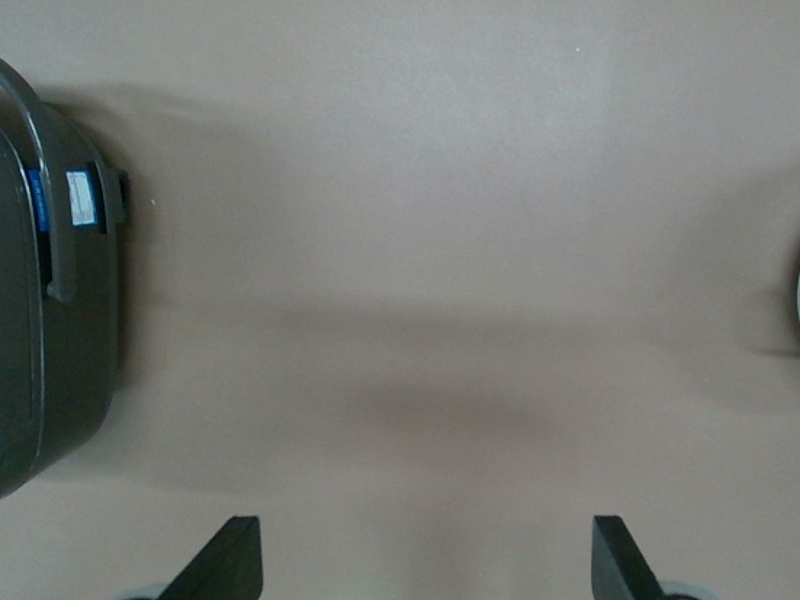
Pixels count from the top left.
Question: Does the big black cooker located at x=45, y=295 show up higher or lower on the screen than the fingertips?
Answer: higher

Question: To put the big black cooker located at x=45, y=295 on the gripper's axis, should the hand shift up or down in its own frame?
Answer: up

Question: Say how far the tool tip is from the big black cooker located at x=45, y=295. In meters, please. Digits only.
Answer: 0.419

